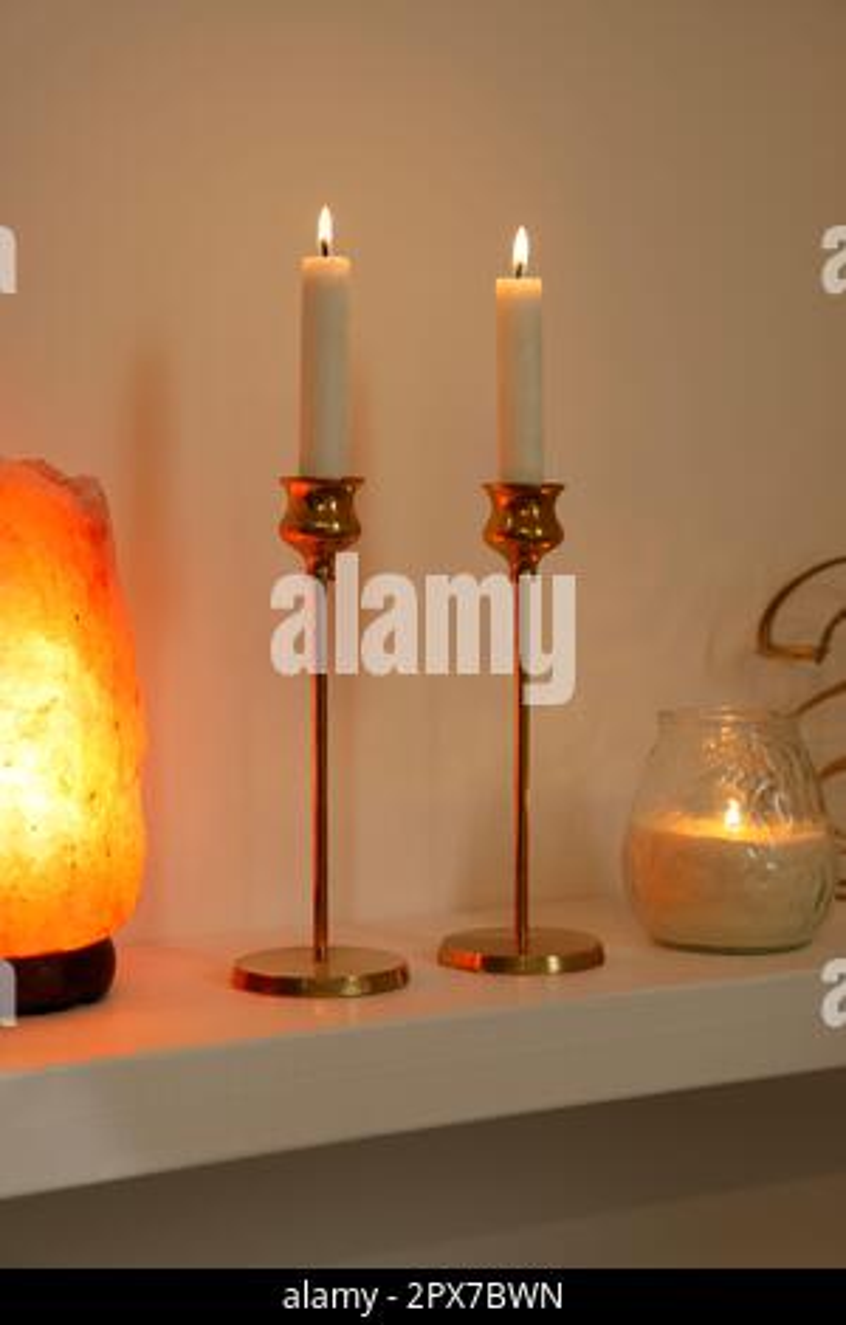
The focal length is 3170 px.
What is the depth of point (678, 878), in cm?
145.9
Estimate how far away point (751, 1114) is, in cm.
163.9
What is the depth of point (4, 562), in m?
1.29
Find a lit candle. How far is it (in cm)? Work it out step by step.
Pixel: (325, 362)
Edge pixels: (322, 477), (325, 207)
Size in pixels = √((325 − 322)² + (477 − 207)²) = 270 px
Real size ≈ 11.8 cm
Depth = focal length × real size / size in pixels = 3170 × 11.8 / 270 = 138.5 cm
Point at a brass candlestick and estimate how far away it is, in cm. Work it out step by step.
Pixel: (320, 959)
Edge pixels: (320, 480), (320, 993)
Size in pixels = 993 − 480 = 513 px
Real size ≈ 22.3 cm
Depth = focal length × real size / size in pixels = 3170 × 22.3 / 513 = 137.8 cm
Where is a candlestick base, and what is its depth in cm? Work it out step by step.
Pixel: (320, 974)
Edge pixels: (232, 974), (407, 974)
Size in pixels = 407 − 232 = 175 px
Real size ≈ 7.6 cm
Depth = focal length × real size / size in pixels = 3170 × 7.6 / 175 = 137.7 cm
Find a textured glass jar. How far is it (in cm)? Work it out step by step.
Pixel: (728, 835)
Edge pixels: (720, 709), (740, 951)
Size in pixels = √((740 − 720)² + (951 − 709)²) = 243 px
Real size ≈ 11.3 cm
Depth = focal length × real size / size in pixels = 3170 × 11.3 / 243 = 147.4 cm
